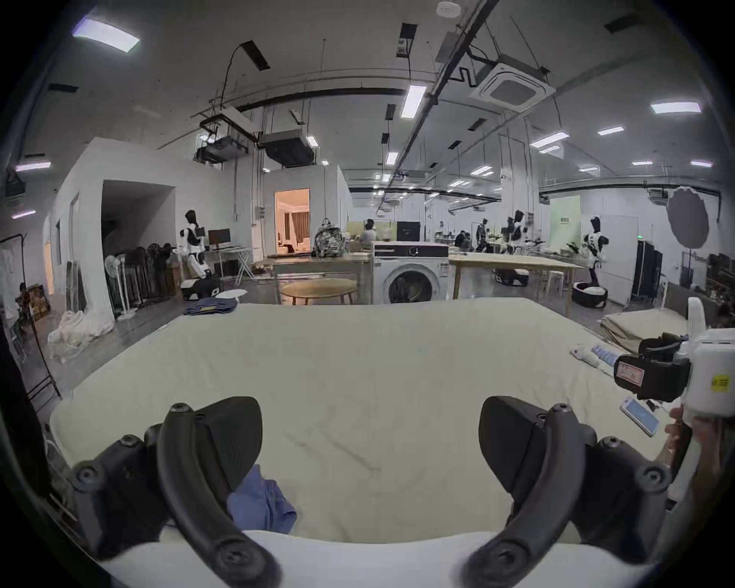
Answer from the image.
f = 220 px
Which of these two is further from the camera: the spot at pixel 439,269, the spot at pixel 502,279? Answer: The spot at pixel 502,279
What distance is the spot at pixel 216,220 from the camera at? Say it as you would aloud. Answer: Sixteen feet
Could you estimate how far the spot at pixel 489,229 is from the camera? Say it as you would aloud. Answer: Twenty feet
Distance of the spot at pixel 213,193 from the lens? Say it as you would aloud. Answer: Fifteen feet
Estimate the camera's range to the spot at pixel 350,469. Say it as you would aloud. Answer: One foot
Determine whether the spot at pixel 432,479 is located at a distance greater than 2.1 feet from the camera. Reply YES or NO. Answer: NO
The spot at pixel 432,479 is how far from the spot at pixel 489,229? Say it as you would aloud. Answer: Twenty-five feet
